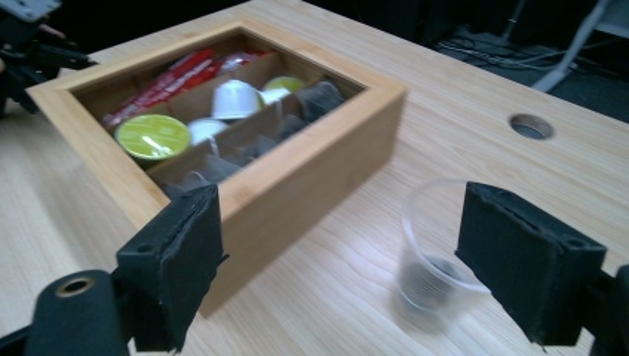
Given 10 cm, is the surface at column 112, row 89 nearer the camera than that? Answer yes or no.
no

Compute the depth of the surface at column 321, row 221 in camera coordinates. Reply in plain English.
28.5 cm, roughly.

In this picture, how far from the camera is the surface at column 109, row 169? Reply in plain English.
Maybe 21.0 cm.

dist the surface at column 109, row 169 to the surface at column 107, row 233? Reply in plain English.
9.6 cm

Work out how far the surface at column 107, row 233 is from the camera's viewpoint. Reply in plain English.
Somewhere near 27.6 cm.

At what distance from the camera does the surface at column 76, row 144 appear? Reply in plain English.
22.6 cm from the camera.

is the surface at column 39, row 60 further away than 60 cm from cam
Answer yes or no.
no

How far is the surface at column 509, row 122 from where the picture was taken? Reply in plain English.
Maybe 38.7 cm.

